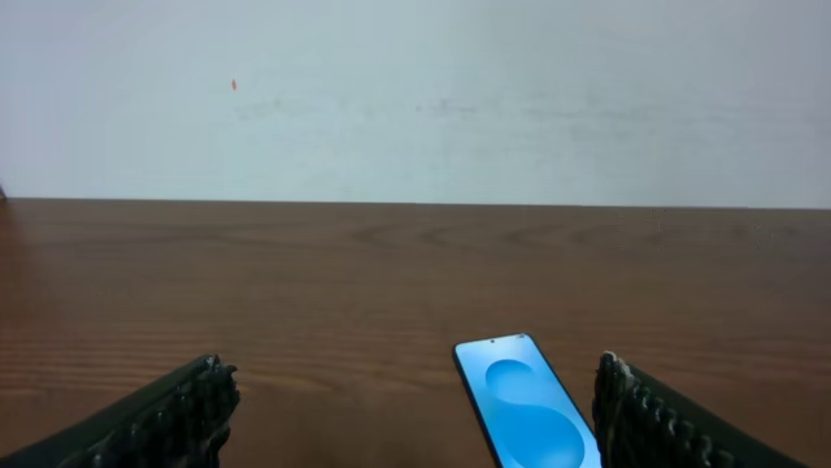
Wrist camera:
Query: How much higher or lower than the tool line is the phone, as seen by the wrist camera? Measure in mm.
Result: 184 mm down.
Query: For alignment with the phone, what lateral step should the arm take? Measure in mm.
Result: 83 mm right.
Query: how far forward must the claw go to be level with the phone
Measure in mm.
Result: Approximately 138 mm.
